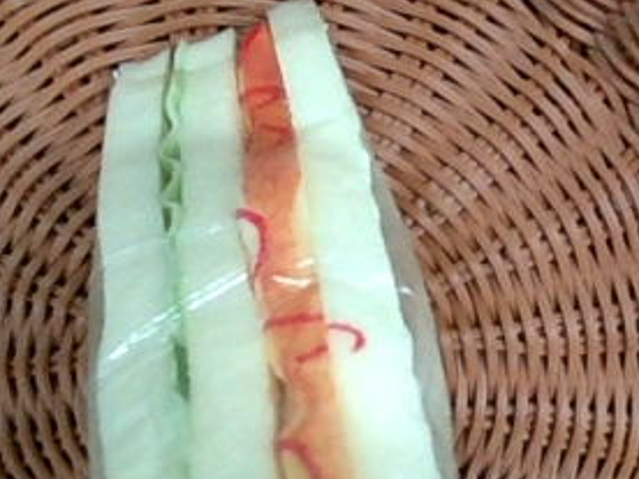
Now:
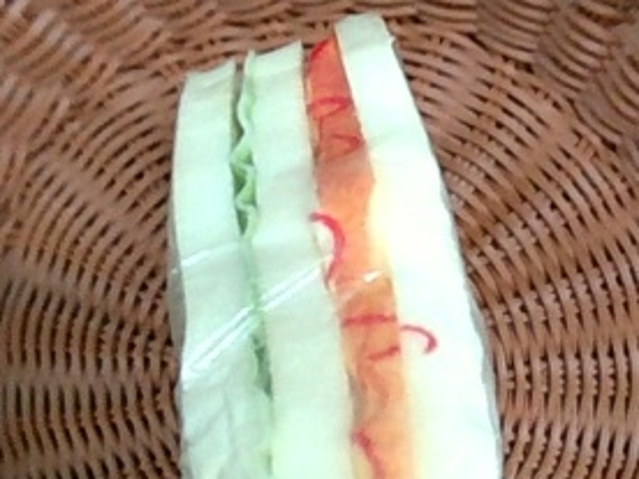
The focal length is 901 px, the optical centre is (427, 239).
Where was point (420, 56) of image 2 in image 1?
[459, 7]
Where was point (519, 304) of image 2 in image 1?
[516, 329]
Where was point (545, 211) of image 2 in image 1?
[570, 225]
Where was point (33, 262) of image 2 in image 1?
out of view
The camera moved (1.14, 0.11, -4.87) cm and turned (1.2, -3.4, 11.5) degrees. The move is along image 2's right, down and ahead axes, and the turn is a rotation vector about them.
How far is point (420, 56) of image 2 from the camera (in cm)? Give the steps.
Same point in image 1: (459, 7)
Lens distortion: small
Without the rotation = (459, 7) rotated by (-1.2, 3.4, -11.5) degrees = (467, 19)
Parallax in x = 467 − 420 = 47 px
Pixels from centre = 467 − 427 = 40 px
Depth = (focal length × move right − pixels from centre × move ahead) / parallax = (901 × 1.14 − 40 × (-4.87)) / 47 = (1027.14 − (-194.8)) / 47 = 1221.94 / 47 = 26.0 cm
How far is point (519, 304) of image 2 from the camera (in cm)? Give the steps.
Same point in image 1: (516, 329)
Lens distortion: small
Without the rotation = (516, 329) rotated by (-1.2, 3.4, -11.5) degrees = (589, 324)
Parallax in x = 589 − 519 = 70 px
Pixels from centre = 589 − 427 = 162 px
Depth = (focal length × move right − pixels from centre × move ahead) / parallax = (901 × 1.14 − 162 × (-4.87)) / 70 = (1027.14 − (-788.94)) / 70 = 1816.08 / 70 = 25.9 cm
